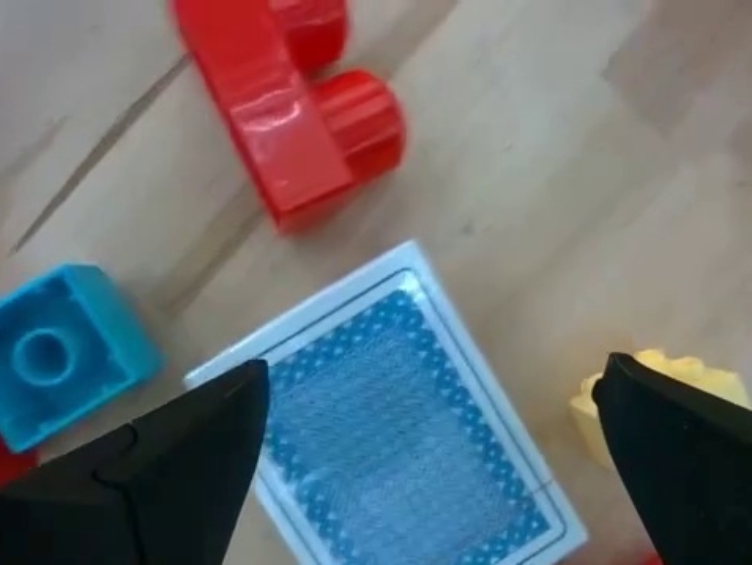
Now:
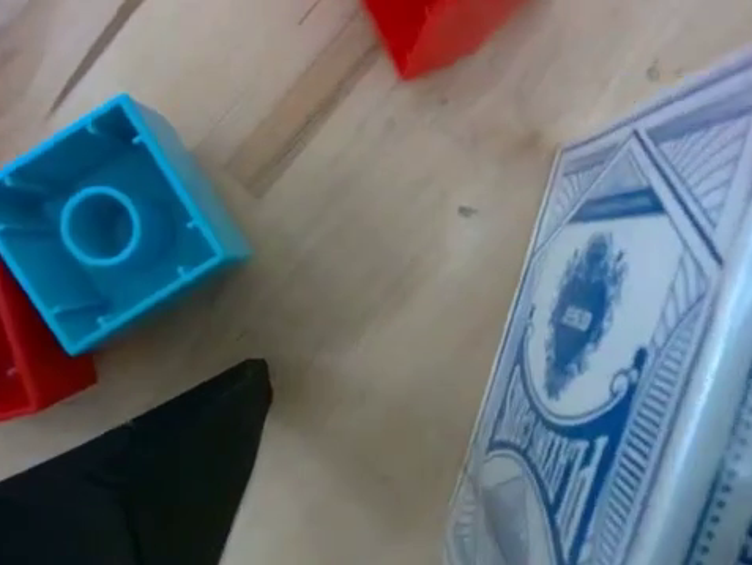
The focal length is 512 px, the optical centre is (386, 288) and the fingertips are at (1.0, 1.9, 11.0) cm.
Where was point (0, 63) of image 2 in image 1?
out of view
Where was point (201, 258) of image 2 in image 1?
[118, 380]
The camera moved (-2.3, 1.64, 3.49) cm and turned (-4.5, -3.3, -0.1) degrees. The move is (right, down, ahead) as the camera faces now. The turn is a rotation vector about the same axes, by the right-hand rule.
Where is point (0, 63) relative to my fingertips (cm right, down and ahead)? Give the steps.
Match in image 1: out of view, so can't triangulate
Depth by eye ≈ 10.2 cm
Right of the camera = (x - centre x) × depth / focal length = (0 - 386) × 10.2 / 512 = -7.7 cm
Down from the camera = (y - centre y) × depth / focal length = (63 - 288) × 10.2 / 512 = -4.5 cm
Offset = (right, down, depth) - fingertips = (-7.7, -4.5, 10.2) - (1.0, 1.9, 11.0) = (-8.7, -6.4, -0.8) cm
Between the fingers? no
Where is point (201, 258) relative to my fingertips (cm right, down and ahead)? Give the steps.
Match in image 1: (118, 380)
Lens distortion: small
With the camera's turn undone = (118, 380) rotated by (4.5, 3.3, 0.1) degrees = (157, 337)
Disparity in y = 337 - 258 = 79 px
Pixels from centre = 337 - 288 = 49 px
Depth = (focal length × move down - pixels from centre × move ahead) / disparity = (512 × 1.64 - 49 × 3.49) / 79 = (839.68 - 171.01) / 79 = 668.67 / 79 = 8.5 cm
Right of the camera = (x - centre x) × depth / focal length = (201 - 386) × 8.5 / 512 = -3.1 cm
Down from the camera = (y - centre y) × depth / focal length = (258 - 288) × 8.5 / 512 = -0.5 cm
Offset = (right, down, depth) - fingertips = (-3.1, -0.5, 8.5) - (1.0, 1.9, 11.0) = (-4.1, -2.4, -2.5) cm
Between the fingers? no
